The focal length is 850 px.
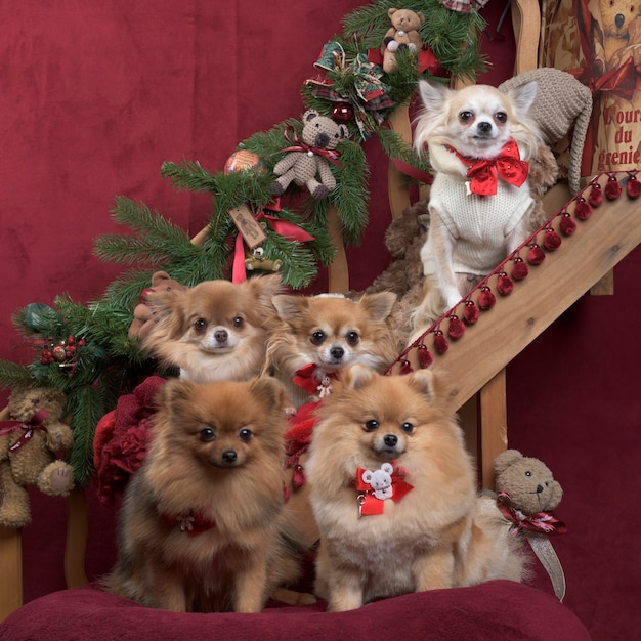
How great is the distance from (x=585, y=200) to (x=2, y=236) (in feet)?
6.60

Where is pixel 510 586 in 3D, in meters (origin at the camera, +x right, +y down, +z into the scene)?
(0.39, 0.54, 1.73)

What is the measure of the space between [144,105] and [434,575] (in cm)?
209

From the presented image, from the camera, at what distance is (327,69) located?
8.87ft

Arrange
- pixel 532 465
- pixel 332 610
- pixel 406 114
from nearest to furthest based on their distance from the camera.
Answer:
pixel 332 610 → pixel 532 465 → pixel 406 114

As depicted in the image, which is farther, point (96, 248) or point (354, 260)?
point (354, 260)

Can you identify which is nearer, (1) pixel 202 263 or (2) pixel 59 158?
(1) pixel 202 263

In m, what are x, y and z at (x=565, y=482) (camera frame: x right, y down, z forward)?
(0.94, 0.62, 3.26)

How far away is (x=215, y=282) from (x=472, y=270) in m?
0.78

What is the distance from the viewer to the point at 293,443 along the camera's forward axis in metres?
2.06

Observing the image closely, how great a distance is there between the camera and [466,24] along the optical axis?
2715mm

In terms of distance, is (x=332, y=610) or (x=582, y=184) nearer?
(x=332, y=610)

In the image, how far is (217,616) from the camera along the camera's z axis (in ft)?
5.16

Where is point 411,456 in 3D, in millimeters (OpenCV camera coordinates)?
(181, 271, 1694)

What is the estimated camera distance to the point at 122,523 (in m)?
1.91

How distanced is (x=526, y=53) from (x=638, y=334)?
112 centimetres

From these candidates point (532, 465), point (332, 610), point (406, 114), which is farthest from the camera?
point (406, 114)

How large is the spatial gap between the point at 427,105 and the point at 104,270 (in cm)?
133

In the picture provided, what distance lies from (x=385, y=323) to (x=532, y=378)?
1.24m

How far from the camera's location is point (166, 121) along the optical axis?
3.10 metres

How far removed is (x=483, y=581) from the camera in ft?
6.15

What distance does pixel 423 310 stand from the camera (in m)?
2.50

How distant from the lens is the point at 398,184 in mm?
2928
